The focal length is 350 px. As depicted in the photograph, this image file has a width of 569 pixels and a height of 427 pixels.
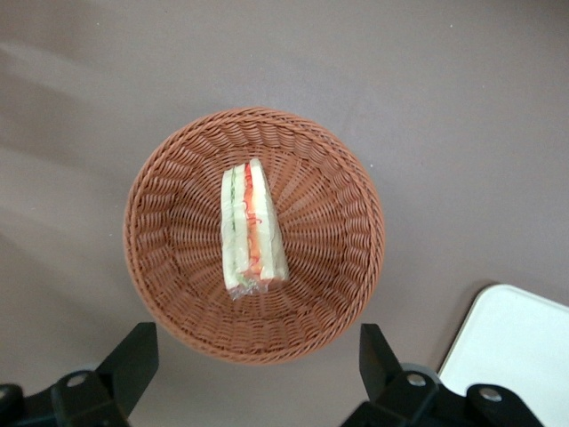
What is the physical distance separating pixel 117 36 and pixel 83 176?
17.5 cm

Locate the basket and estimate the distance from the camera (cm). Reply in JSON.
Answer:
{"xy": [329, 266], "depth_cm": 42.8}

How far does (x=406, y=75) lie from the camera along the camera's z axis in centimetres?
40.5

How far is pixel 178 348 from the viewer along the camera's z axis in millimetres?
464

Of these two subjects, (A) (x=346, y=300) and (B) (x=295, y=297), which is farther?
(B) (x=295, y=297)

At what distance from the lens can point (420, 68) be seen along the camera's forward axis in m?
0.404

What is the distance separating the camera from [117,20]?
0.404 meters

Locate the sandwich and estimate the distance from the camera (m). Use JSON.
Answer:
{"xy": [251, 230], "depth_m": 0.333}

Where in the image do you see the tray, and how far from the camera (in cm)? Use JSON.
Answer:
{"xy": [516, 348], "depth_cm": 45.0}

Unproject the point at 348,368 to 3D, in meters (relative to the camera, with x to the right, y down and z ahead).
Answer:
(0.082, 0.203, 0.463)

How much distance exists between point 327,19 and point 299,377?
0.454 metres

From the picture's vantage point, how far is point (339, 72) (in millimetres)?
407

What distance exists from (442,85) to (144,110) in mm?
359

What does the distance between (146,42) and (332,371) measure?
0.478 m

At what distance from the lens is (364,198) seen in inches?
14.52

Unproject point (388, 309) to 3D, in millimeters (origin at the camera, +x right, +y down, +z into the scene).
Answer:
(132, 118, 449)

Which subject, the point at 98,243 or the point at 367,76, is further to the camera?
the point at 98,243

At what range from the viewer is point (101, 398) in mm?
96

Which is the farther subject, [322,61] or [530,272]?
[530,272]

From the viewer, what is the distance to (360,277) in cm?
39.3
